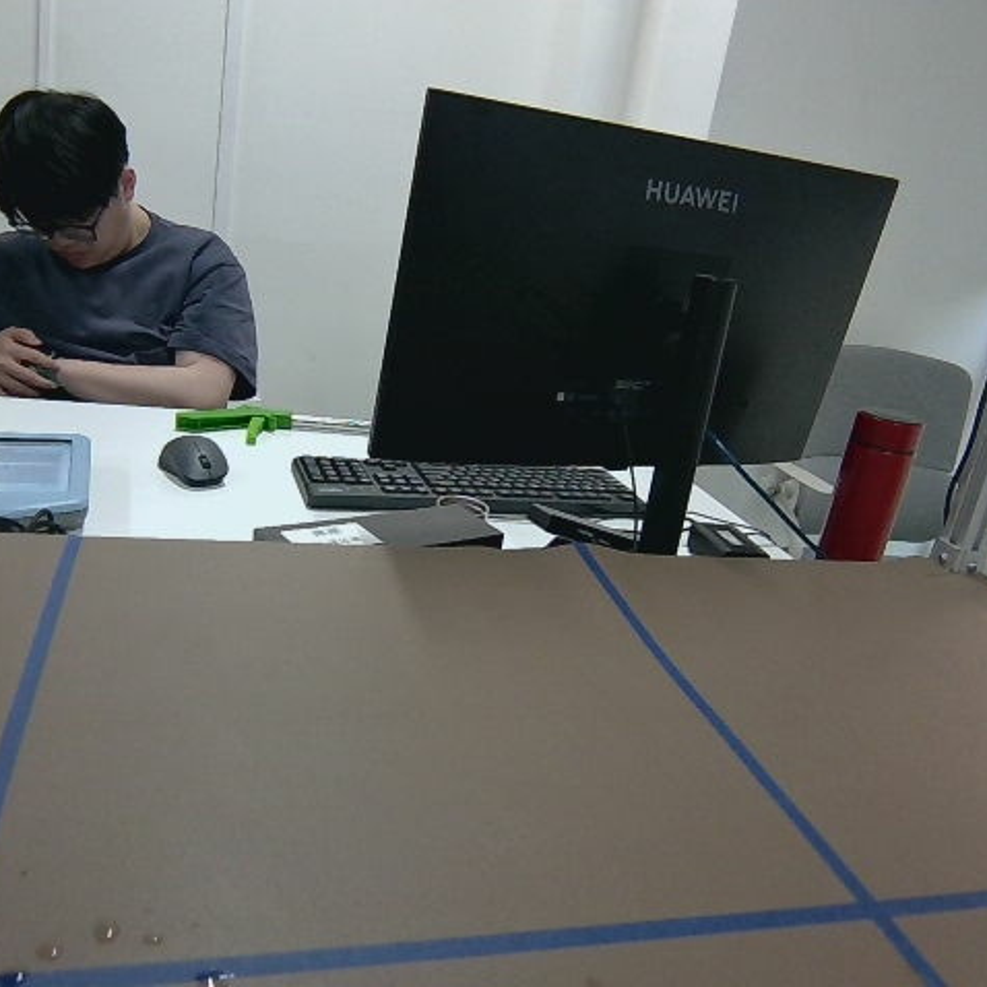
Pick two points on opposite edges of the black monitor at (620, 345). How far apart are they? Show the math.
Physical size ≈ 31.1 cm
Edge pixels: (597, 462), (662, 134)
Size in the image = √((662 − 597)² + (462 − 134)²) = 334 px
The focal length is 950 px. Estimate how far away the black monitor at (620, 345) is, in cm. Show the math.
Distance from the camera = focal length × physical size / size in the image = 950 × 31.1 / 334 = 88.5 cm
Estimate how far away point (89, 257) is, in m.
1.528
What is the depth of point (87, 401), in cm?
145.2
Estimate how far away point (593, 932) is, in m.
0.411
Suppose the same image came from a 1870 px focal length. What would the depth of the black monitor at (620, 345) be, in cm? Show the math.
Distance from the camera = focal length × physical size / size in the image = 1870 × 31.1 / 334 = 174.1 cm
